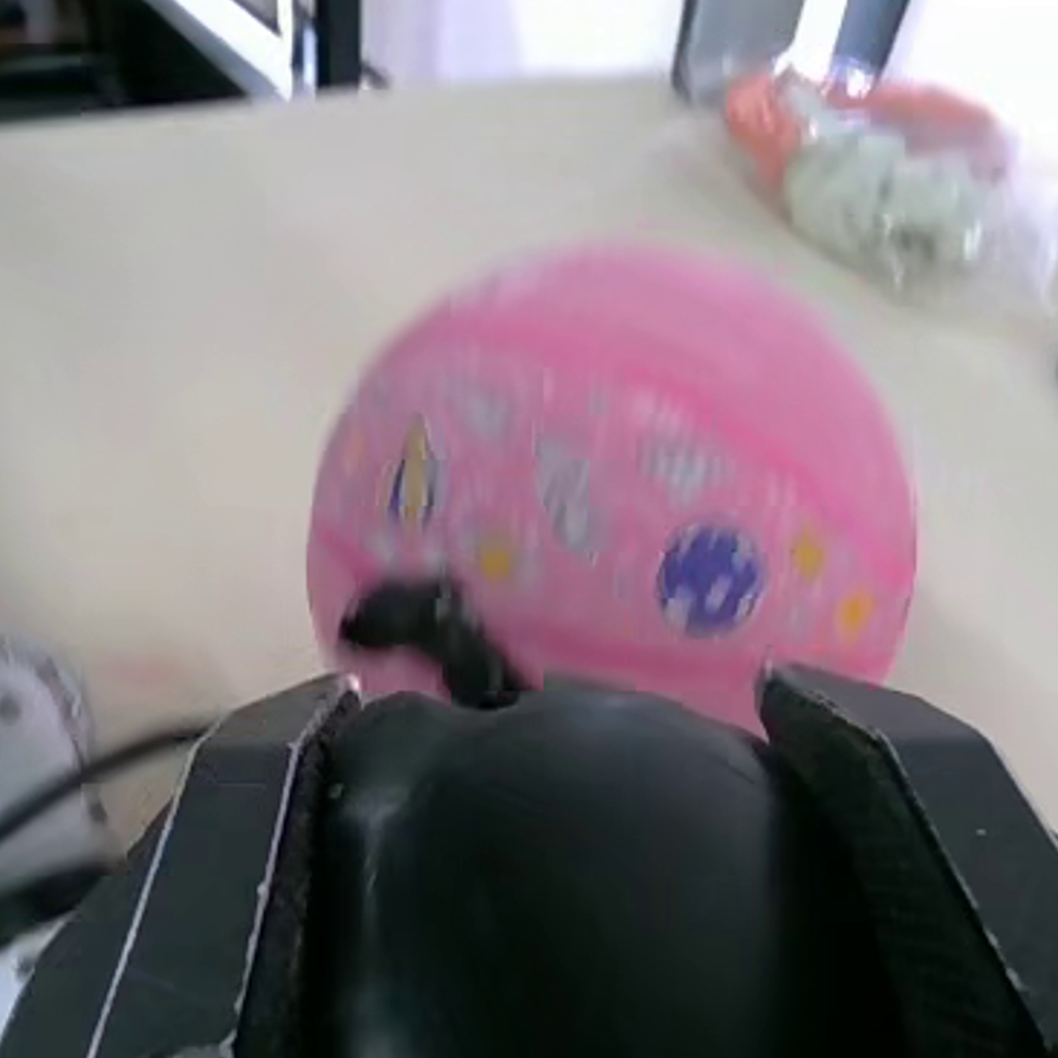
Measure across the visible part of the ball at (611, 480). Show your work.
True size ~ 16.2 cm
Edge pixels: (324, 452), (914, 510)
Apparent size = sqrt((914 - 324)**2 + (510 - 452)**2) = 593 px
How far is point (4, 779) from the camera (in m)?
0.268
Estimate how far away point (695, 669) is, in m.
0.273
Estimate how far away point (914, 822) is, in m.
0.067
